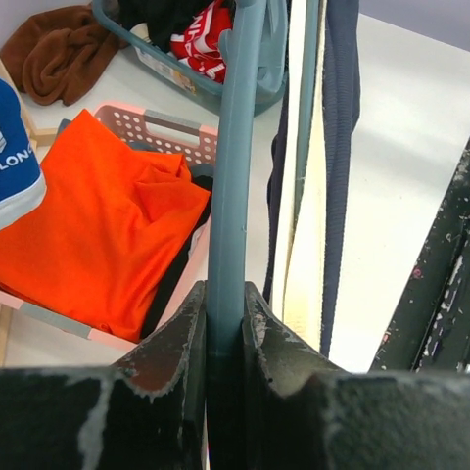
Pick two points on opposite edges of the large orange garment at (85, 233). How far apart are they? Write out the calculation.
Real size ≈ 20.3 cm
Opposite edges: (48, 308), (128, 148)
Size in pixels = √((128 - 48)² + (308 - 148)²) = 179 px
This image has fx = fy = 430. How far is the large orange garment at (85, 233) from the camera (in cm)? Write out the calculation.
Depth = focal length × real size / size in pixels = 430 × 20.3 / 179 = 48.8 cm
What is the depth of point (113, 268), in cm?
44.7
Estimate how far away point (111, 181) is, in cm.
48.0
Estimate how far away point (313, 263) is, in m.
0.190
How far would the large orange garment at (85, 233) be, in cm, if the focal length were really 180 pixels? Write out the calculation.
Depth = focal length × real size / size in pixels = 180 × 20.3 / 179 = 20.4 cm
